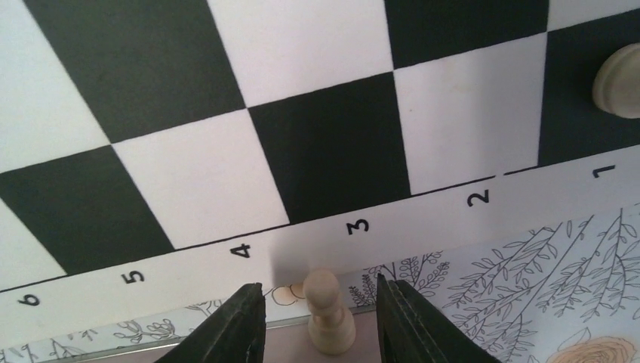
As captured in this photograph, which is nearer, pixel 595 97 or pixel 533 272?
pixel 595 97

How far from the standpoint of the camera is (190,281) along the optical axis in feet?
0.349

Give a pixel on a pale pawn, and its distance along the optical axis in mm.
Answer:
(327, 314), 102 mm

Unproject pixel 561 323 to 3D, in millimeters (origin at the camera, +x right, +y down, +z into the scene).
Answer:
(97, 56, 130)

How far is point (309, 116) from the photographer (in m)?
0.082

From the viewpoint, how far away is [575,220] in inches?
4.14

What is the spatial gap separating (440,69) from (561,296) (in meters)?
0.104

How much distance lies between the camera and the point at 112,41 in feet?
0.235

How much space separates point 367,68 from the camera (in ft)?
0.255

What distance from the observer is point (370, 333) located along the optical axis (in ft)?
0.376

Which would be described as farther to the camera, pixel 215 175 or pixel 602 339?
pixel 602 339

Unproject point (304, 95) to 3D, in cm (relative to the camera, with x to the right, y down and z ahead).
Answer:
(-0.4, -2.2, 8.0)

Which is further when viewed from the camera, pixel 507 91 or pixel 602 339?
pixel 602 339

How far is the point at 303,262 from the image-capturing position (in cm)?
10.5

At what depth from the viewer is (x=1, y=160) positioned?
8.3cm

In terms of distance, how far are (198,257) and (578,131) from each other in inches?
4.61

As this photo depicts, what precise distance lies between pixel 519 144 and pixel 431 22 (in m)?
0.043

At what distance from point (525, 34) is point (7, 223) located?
0.147 meters
